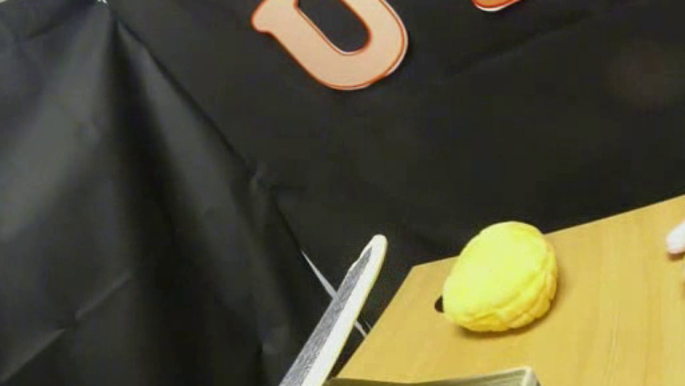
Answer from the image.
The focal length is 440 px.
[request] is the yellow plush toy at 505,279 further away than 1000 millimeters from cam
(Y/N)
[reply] N.
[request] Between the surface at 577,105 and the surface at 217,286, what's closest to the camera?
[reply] surface at 577,105
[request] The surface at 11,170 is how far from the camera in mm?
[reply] 829
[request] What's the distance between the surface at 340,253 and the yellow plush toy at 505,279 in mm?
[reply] 626
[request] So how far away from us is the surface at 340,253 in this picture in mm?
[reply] 1081
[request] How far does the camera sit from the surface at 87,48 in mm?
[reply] 1065
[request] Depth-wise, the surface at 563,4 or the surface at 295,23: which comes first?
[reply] surface at 563,4
